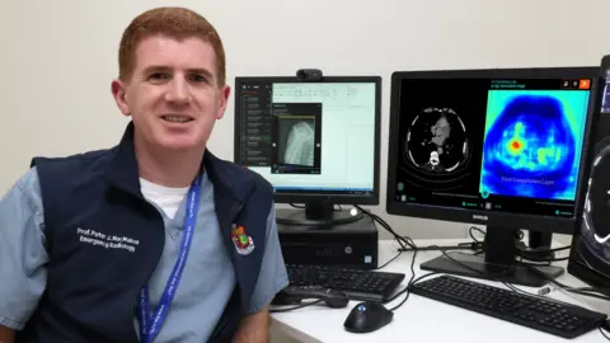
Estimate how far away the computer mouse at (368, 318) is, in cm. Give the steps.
Edge pixels: (345, 330), (389, 309)
Physical span ≈ 9.8 cm
Span in pixels = √((389 - 345)² + (330 - 309)²) = 49 px
Focal length ≈ 590 px
Depth = focal length · physical span / span in pixels = 590 · 9.8 / 49 = 118.0 cm
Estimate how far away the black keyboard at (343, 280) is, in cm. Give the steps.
Edge pixels: (288, 280), (398, 287)
Physical span ≈ 26.4 cm
Span in pixels = √((398 - 288)² + (287 - 280)²) = 110 px
Depth = focal length · physical span / span in pixels = 590 · 26.4 / 110 = 141.6 cm
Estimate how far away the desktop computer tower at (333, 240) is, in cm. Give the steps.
Edge pixels: (280, 242), (377, 242)
Physical span ≈ 26.3 cm
Span in pixels = 377 - 280 = 97 px
Depth = focal length · physical span / span in pixels = 590 · 26.3 / 97 = 160.0 cm
